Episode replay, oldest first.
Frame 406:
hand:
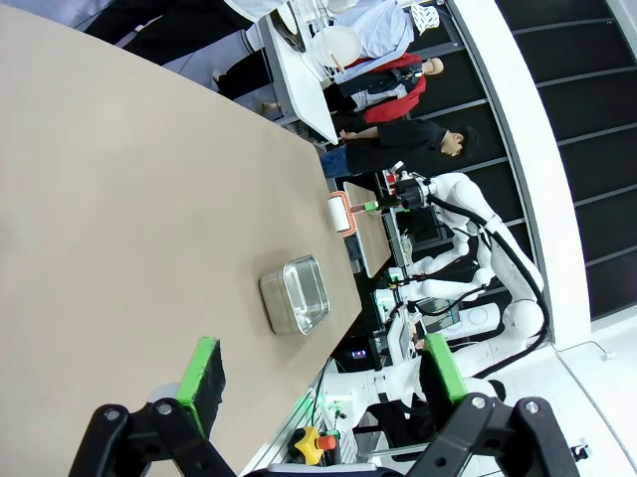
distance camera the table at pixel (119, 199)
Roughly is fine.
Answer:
0.36 metres
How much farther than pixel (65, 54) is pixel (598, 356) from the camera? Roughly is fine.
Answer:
2.78 metres
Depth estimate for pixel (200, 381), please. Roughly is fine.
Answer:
0.12 metres
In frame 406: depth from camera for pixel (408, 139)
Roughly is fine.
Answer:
2.25 metres
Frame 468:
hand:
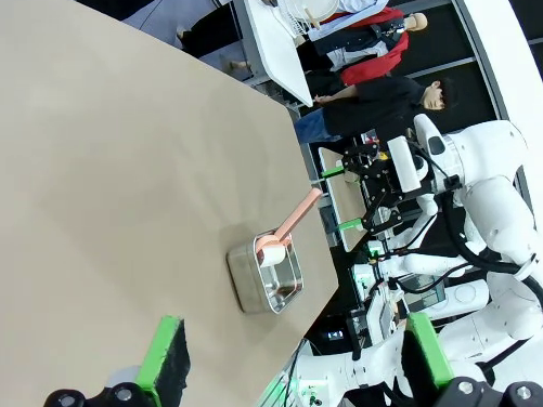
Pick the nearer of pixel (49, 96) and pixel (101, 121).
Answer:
Pixel (49, 96)
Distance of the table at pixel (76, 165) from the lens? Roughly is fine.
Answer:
0.37 metres
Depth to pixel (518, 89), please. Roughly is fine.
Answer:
3.48 metres
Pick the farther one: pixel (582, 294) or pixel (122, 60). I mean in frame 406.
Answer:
Pixel (582, 294)
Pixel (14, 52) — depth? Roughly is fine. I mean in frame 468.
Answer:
0.31 metres
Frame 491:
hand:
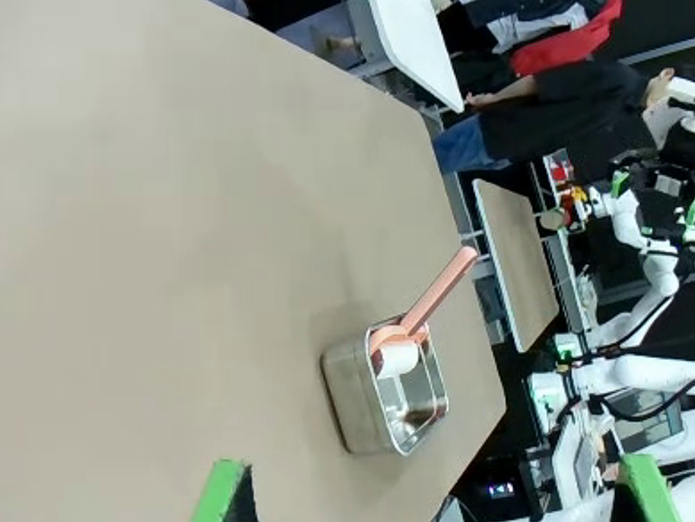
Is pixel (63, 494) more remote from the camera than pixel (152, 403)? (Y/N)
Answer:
N
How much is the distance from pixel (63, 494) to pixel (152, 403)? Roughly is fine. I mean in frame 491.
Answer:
0.10 metres
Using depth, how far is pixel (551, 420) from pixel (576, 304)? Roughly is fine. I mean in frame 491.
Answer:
1.44 metres
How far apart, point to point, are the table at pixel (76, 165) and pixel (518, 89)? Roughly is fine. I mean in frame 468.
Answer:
4.36 metres
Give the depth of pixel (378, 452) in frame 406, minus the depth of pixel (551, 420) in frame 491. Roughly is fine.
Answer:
-0.77 metres
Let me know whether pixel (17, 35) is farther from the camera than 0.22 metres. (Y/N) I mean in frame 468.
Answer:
Y
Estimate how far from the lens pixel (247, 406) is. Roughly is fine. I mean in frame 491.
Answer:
0.49 metres
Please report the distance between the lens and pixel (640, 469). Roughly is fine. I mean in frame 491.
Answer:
0.13 metres
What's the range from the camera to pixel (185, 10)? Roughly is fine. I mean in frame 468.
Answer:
2.59 metres
